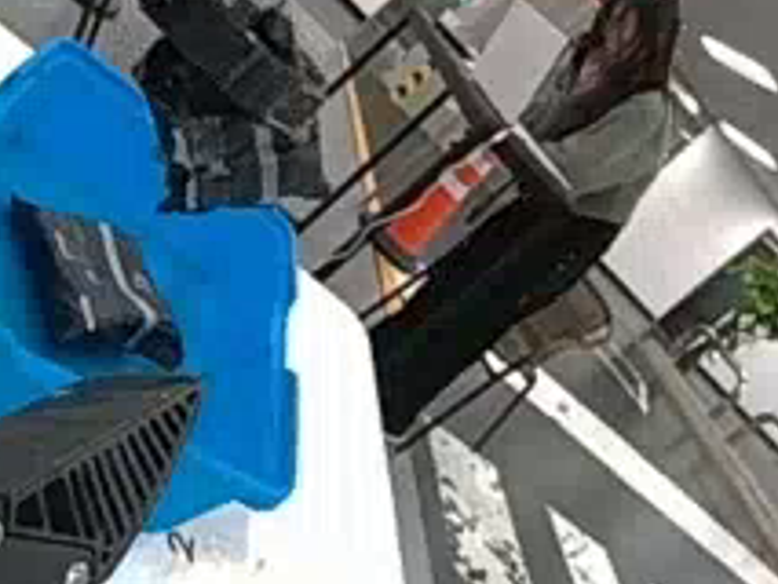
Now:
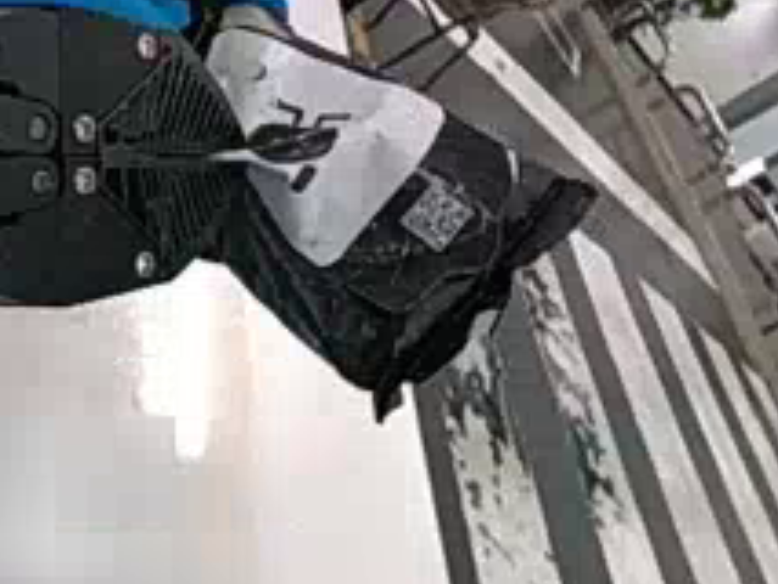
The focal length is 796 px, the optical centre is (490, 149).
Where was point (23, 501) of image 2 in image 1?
out of view
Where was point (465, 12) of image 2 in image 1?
[520, 355]
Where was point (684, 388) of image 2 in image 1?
out of view
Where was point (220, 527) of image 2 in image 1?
out of view
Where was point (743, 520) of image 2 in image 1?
out of view
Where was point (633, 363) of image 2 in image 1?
out of view
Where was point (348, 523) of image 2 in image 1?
out of view
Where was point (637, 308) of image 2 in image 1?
out of view
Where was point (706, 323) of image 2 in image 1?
out of view
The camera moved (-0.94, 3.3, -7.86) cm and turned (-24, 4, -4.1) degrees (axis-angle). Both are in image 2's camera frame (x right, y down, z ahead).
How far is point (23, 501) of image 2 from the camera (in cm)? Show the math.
Same point in image 1: out of view, so can't triangulate
Depth ≈ 31.1 cm
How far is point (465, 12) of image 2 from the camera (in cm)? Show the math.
Same point in image 1: (520, 355)
Lens distortion: small
With the camera's turn undone = (520, 355) rotated by (24, -4, 4.1) degrees = (461, 16)
Disparity in x = 461 - 465 = -4 px, too small to triangulate
Depth ≈ 274.5 cm
